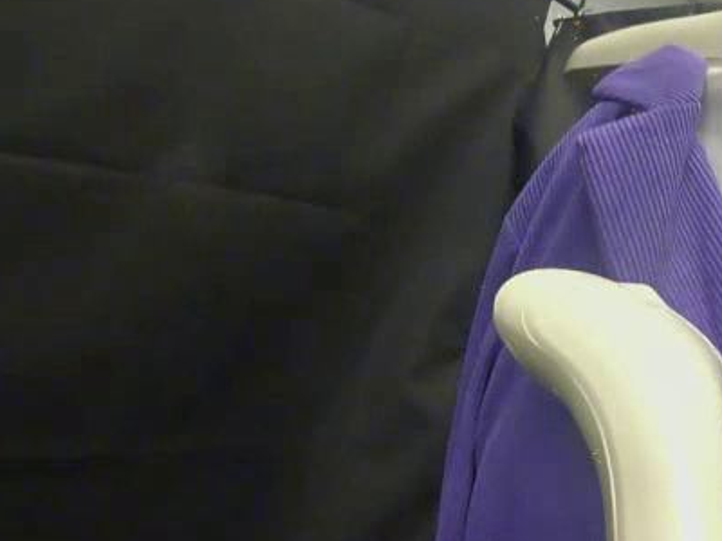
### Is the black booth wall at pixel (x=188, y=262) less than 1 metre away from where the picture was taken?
Yes.

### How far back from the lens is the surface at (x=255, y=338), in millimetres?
It's about 763 millimetres away.

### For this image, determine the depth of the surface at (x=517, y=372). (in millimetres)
Roughly 291 millimetres from the viewpoint.

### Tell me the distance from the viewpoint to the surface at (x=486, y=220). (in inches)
39.9 inches or so.

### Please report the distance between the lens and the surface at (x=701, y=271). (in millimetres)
About 229 millimetres.

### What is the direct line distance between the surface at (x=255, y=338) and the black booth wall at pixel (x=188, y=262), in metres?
My estimate is 0.145 metres.

